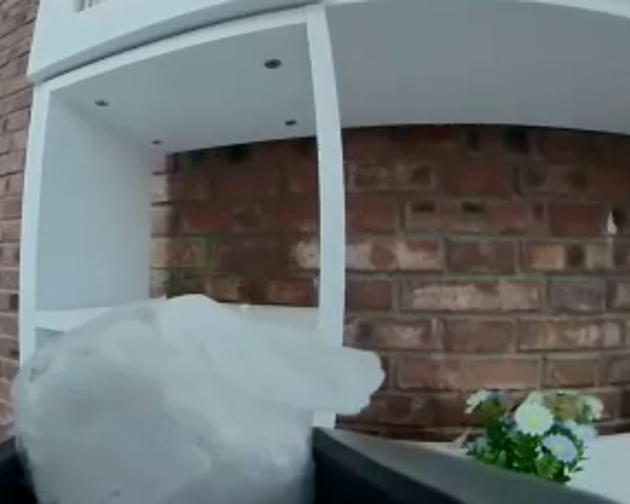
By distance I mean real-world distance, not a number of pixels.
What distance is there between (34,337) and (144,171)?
0.29 meters

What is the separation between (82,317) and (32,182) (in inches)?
5.81

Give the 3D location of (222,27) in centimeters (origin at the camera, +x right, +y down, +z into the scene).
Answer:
(-6.1, -18.1, 23.6)

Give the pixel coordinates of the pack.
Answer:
(166,467)

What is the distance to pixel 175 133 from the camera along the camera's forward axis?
0.40 metres

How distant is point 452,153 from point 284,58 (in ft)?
1.16

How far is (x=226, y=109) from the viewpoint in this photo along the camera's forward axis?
35.4 cm

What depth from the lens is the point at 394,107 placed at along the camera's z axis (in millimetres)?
421

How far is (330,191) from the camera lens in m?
0.23

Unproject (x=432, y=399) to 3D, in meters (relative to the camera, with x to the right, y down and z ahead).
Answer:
(0.190, 0.218, 0.518)

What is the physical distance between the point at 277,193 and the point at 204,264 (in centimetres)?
16.8

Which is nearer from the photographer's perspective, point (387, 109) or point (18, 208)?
point (387, 109)

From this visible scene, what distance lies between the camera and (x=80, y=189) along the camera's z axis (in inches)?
11.66

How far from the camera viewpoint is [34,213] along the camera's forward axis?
0.24m

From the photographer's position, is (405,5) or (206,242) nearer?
(405,5)

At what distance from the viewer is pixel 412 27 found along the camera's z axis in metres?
0.27

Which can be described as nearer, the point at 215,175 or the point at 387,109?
the point at 387,109

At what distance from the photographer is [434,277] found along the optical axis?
1.739 ft
